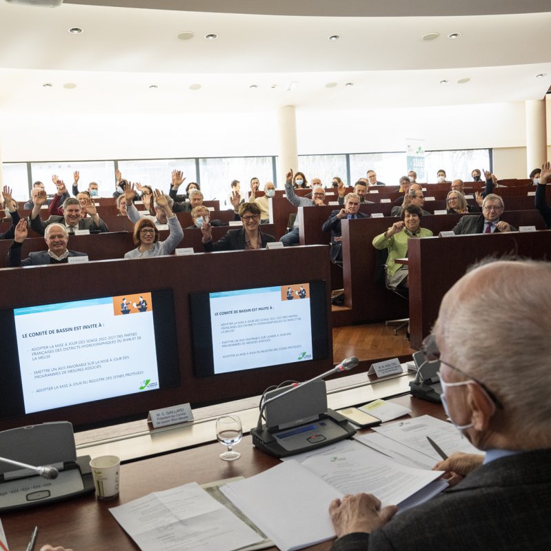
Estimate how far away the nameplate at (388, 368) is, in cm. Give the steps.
Endpoints: (370, 372), (401, 365)
Real span ≈ 12.6 cm
Apparent span = √((401 − 370)² + (372 − 365)²) = 32 px
Focal length ≈ 560 px
Distance = focal length × real span ÷ apparent span = 560 × 12.6 ÷ 32 = 220.5 cm
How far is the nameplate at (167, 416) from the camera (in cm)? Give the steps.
Endpoints: (147, 421), (192, 411)
Real span ≈ 15.0 cm
Apparent span = √((192 − 147)² + (421 − 411)²) = 46 px
Distance = focal length × real span ÷ apparent span = 560 × 15.0 ÷ 46 = 182.6 cm
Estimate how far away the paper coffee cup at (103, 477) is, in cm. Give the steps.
Endpoints: (105, 455), (105, 500)
Real span ≈ 10.9 cm
Apparent span = 500 − 455 = 45 px
Distance = focal length × real span ÷ apparent span = 560 × 10.9 ÷ 45 = 135.6 cm
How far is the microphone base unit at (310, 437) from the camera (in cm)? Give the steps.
Endpoints: (252, 444), (351, 423)
Real span ≈ 28.6 cm
Apparent span = √((351 − 252)² + (444 − 423)²) = 101 px
Distance = focal length × real span ÷ apparent span = 560 × 28.6 ÷ 101 = 158.6 cm
